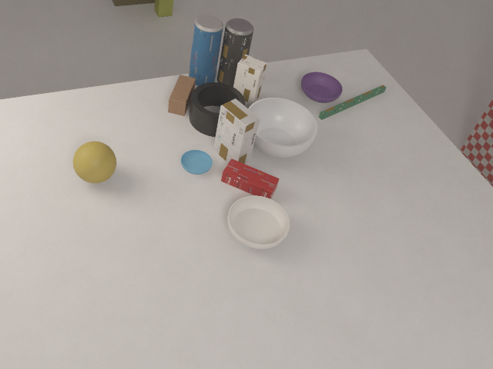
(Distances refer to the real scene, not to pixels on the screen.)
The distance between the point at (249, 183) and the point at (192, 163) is 0.11 m.
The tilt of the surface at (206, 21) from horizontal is 0 deg.
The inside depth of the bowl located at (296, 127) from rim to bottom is 0.05 m.
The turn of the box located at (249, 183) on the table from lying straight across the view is 23 deg.
